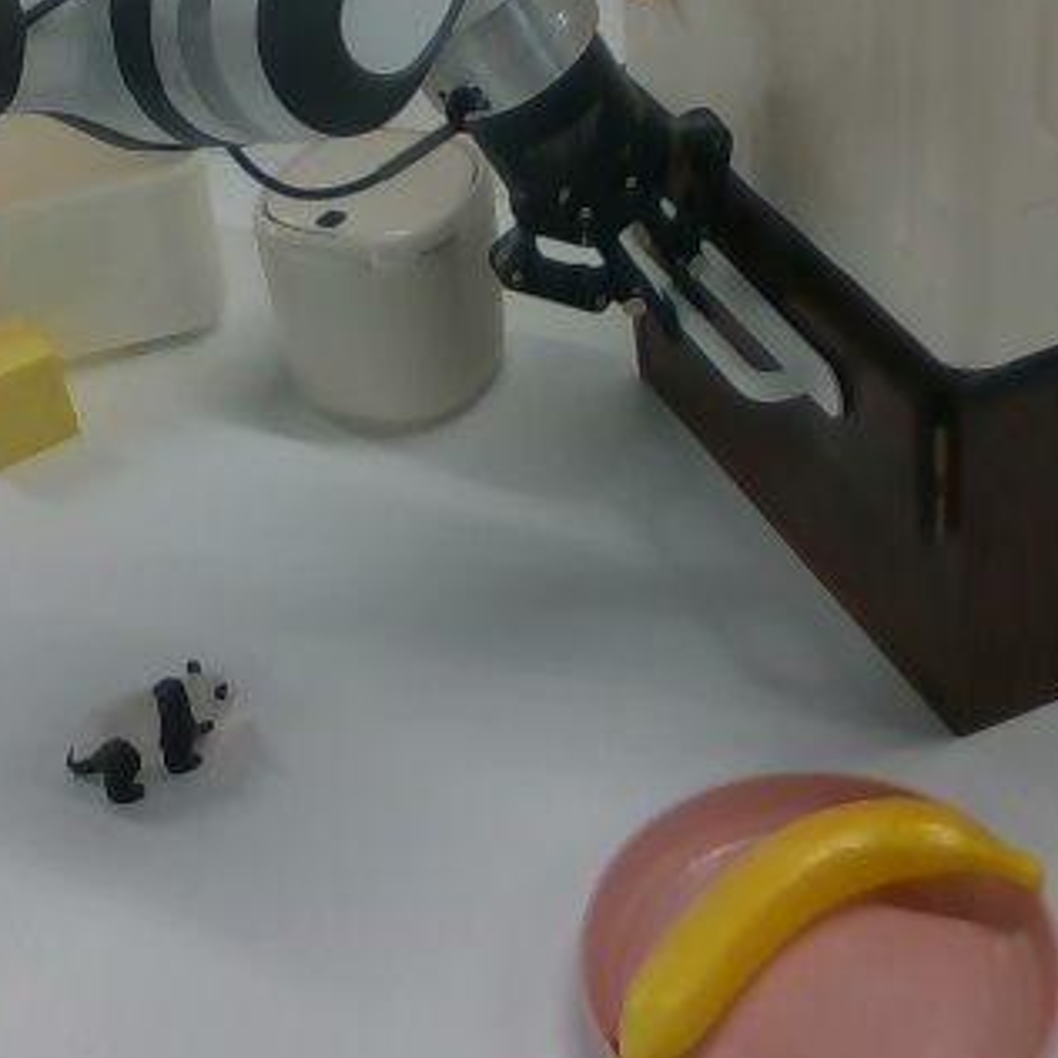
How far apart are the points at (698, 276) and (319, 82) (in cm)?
28.9
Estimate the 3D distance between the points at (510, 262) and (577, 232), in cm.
3.5
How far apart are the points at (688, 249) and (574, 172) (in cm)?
9.6
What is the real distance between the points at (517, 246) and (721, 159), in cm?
10.4
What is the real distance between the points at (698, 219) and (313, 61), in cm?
27.0
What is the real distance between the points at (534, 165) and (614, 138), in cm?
3.8
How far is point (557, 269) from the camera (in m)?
0.976
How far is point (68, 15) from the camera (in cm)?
82.8
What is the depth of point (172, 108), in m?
0.820
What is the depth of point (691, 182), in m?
0.973
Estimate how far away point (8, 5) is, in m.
0.802
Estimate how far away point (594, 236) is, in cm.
95.4
